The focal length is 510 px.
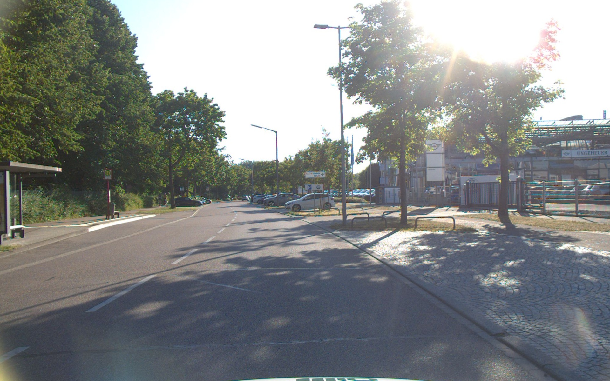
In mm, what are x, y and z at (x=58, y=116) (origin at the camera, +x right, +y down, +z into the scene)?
(-12787, -3441, 26069)

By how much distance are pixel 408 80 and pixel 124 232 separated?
13.6 metres

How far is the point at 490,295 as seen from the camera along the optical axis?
24.3 ft

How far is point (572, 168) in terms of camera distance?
61.2 m

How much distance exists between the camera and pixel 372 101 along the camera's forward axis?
19.8 metres

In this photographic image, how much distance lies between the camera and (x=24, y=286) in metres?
9.35

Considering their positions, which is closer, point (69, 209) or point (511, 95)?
point (511, 95)

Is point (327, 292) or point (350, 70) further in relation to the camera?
point (350, 70)

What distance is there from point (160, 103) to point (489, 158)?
34663 millimetres

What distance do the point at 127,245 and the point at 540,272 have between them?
12.7 meters

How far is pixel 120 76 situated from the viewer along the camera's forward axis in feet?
133

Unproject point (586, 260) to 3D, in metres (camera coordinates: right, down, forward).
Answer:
(5.38, 1.36, 9.97)

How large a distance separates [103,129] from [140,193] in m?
36.5

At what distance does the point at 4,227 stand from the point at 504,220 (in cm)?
1884

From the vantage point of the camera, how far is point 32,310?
7100 millimetres

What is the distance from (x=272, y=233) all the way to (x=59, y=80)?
14953 mm

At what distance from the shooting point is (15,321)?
6.40 metres

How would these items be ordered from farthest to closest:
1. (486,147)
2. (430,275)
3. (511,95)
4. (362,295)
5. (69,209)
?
(69,209), (486,147), (511,95), (430,275), (362,295)

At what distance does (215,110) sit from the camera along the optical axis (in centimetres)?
5848

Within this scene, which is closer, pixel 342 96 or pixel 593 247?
pixel 593 247

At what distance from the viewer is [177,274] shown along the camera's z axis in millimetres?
9682

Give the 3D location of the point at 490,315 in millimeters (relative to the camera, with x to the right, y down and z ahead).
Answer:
(2213, 1492, 6279)

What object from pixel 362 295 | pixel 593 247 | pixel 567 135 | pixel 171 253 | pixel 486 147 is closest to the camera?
pixel 362 295
